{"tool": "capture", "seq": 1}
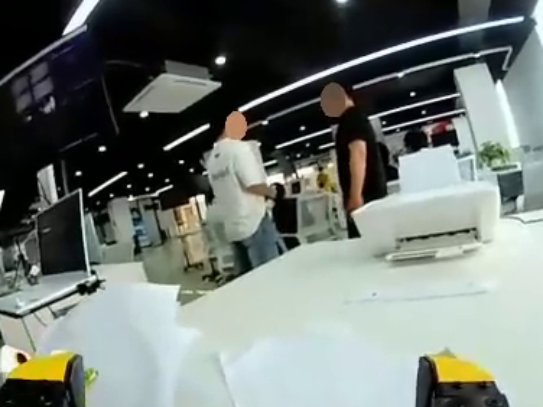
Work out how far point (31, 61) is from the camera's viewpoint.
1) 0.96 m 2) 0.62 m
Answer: 2)
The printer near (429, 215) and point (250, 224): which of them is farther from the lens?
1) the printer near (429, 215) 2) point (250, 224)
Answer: 2)
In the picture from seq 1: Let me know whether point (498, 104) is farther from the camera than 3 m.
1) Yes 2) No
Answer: 1)
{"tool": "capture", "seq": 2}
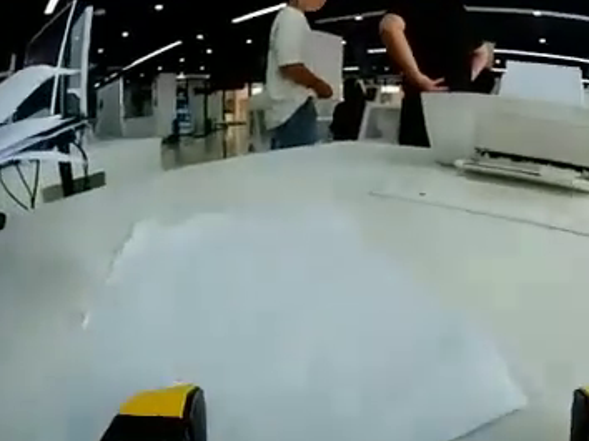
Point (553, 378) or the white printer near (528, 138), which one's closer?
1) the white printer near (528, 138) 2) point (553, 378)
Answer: 2)
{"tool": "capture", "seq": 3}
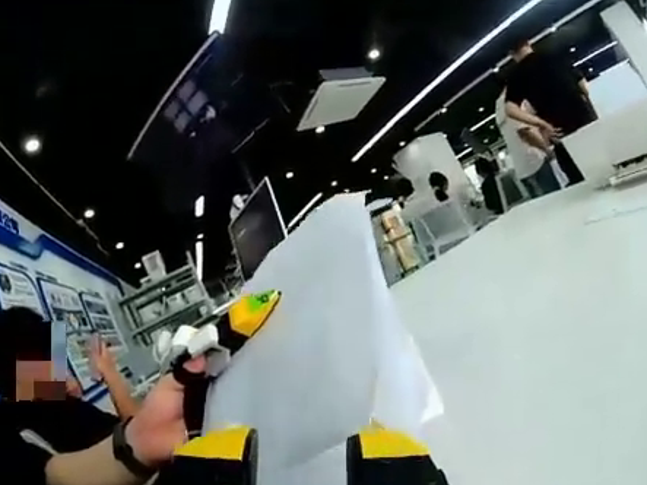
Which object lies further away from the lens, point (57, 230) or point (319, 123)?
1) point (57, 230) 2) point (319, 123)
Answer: 2)
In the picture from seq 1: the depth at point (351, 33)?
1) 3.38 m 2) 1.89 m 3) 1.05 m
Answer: 1)
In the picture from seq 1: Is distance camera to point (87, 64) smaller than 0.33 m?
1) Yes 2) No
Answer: 2)
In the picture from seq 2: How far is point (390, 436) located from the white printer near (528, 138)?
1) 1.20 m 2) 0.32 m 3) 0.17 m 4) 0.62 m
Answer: 4)
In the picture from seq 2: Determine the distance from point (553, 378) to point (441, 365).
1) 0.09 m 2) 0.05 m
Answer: 2)
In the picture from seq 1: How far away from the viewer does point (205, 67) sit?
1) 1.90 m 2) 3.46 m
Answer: 2)
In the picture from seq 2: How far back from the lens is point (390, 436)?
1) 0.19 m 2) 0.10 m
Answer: 2)
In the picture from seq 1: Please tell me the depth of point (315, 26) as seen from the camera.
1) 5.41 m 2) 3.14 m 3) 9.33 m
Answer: 2)
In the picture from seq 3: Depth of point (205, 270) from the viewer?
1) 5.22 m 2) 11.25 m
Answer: 1)
